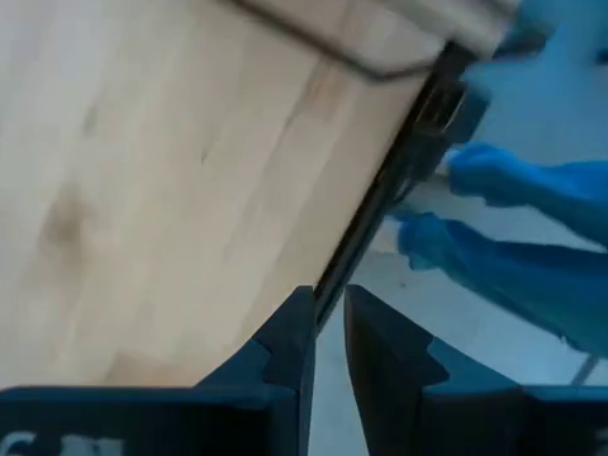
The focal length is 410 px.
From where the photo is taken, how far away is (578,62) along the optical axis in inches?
52.53

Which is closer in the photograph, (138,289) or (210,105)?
(210,105)

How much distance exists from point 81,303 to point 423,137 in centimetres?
32.6

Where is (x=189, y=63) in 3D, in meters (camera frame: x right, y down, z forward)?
(-0.089, -0.128, 0.315)

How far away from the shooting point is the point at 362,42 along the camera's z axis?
1.142ft

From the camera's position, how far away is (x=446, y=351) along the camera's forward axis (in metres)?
0.07

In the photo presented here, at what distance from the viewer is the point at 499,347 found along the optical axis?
156.4 centimetres

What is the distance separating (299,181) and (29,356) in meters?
0.28

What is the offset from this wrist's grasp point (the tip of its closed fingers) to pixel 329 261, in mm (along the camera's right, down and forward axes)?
(19, 12, 286)

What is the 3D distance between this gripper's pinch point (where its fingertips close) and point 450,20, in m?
0.16

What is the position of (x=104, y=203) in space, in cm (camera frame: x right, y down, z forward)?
(-16.2, -2.0, 32.5)

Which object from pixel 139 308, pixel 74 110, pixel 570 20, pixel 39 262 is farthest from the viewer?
pixel 570 20

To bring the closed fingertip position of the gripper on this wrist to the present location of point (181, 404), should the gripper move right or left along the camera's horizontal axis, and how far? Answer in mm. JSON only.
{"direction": "left", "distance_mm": 16}

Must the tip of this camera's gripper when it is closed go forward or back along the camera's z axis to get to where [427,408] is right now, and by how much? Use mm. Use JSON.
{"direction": "back", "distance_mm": 55}

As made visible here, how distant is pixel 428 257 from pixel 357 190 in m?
0.81

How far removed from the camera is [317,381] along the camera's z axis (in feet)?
4.49

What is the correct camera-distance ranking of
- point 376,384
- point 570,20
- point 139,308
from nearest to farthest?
point 376,384 < point 139,308 < point 570,20

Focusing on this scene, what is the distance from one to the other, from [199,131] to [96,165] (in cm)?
8.5

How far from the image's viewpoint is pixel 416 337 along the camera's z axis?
0.08 m

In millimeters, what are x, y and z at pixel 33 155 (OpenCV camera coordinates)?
(-206, -56, 302)

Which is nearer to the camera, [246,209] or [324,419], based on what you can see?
[246,209]

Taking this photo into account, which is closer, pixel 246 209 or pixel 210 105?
pixel 210 105

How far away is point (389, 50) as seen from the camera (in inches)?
14.02

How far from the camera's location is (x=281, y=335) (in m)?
0.07

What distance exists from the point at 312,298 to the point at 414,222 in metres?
1.15

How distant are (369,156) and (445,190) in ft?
3.26

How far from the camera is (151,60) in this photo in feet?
1.01
